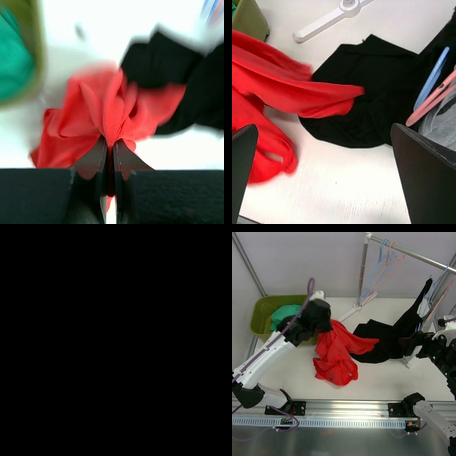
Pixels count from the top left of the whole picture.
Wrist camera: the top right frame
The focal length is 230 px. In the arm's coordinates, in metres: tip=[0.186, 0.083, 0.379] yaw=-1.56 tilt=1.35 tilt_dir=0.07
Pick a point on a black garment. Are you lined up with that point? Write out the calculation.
Black garment: pixel (372, 93)
Going straight down, the gripper lands at: (371, 189)
Error right in the image ≈ 0.022 m
Error up in the image ≈ 0.213 m
Image right, in the arm's axes = (cos(yaw), sin(yaw)) = (cos(-1.56), sin(-1.56)) = (0.011, -1.000)
Image up, in the arm's axes = (-sin(yaw), cos(yaw)) = (1.000, 0.011)
Move = error right × image right + error up × image up = 0.022 × (0.011, -1.000) + 0.213 × (1.000, 0.011) = (0.213, -0.020) m
Goal = tip + move = (0.186, 0.083) + (0.213, -0.020) = (0.399, 0.063) m
Distance to move = √(0.213² + (-0.020)²) = 0.214 m
Lined up (within 0.02 m)? 0.214 ≥ 0.02, so no
